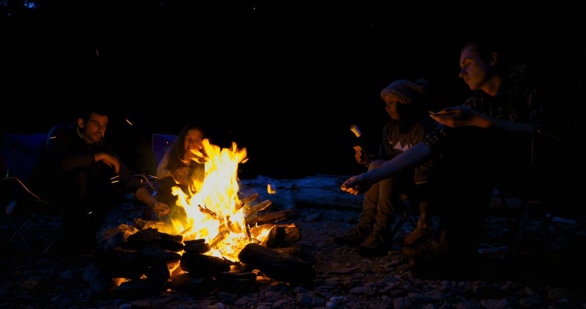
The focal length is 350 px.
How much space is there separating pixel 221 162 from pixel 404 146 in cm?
221

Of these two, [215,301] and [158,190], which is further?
[158,190]

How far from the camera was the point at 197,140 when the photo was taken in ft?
16.1

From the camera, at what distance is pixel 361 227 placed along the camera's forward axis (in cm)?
393

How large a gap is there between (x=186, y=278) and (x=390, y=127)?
2.99 m

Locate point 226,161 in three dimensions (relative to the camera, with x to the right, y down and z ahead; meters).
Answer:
(-0.81, 0.09, 4.32)

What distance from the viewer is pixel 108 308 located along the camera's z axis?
7.98 feet

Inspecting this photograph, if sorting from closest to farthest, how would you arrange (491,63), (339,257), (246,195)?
(491,63)
(339,257)
(246,195)

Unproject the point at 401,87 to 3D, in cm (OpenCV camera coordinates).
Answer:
(129, -80, 421)

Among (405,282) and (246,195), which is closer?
(405,282)

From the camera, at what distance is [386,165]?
254 centimetres

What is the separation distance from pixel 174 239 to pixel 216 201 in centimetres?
90

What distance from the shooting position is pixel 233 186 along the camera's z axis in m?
4.23

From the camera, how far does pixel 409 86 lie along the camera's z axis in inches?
165

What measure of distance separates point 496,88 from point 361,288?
1906 mm

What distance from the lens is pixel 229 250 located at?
3574 millimetres

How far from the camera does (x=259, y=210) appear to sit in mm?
4824

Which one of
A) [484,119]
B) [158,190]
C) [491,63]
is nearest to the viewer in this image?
[484,119]

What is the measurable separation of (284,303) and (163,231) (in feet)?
6.63

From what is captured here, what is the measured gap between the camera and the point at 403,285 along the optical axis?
2.66m

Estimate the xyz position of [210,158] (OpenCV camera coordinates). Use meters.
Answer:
(-1.02, 0.04, 4.40)

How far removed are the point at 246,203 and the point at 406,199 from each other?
2026 mm

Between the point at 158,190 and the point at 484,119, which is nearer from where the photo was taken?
the point at 484,119
